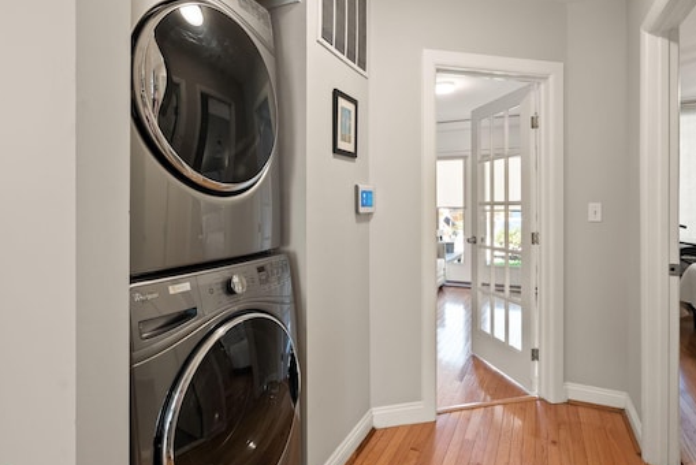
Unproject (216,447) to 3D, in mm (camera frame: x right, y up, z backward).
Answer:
(-325, -532, -1101)

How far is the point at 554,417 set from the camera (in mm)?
2454

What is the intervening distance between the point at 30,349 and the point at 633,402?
8.73 feet

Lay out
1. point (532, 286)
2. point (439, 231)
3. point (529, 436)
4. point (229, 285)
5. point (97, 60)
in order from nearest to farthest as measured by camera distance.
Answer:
point (97, 60)
point (229, 285)
point (529, 436)
point (532, 286)
point (439, 231)

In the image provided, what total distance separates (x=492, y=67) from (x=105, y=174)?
229 centimetres

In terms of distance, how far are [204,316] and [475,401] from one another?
2.14 m

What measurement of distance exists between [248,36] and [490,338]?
2.73 meters

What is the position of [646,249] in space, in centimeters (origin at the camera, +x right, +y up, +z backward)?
(138, -8, -197)

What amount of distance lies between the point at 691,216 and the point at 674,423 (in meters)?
4.53

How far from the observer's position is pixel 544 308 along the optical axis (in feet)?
8.58

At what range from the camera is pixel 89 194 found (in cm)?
73

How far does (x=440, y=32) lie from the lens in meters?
2.37

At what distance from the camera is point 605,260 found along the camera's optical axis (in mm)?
2518

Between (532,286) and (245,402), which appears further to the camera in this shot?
(532,286)

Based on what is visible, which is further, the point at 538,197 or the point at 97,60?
the point at 538,197

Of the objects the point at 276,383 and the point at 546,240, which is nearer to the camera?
the point at 276,383

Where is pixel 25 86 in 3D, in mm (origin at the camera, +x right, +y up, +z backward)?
(-564, 256, -744)

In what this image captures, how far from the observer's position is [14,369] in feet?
2.56

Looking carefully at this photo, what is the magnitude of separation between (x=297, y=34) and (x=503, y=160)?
6.17 ft

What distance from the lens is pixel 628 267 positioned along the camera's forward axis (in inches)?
93.9

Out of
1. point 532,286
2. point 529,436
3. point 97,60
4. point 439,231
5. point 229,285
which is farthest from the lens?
point 439,231

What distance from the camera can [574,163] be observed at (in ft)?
8.32

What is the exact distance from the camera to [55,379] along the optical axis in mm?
736
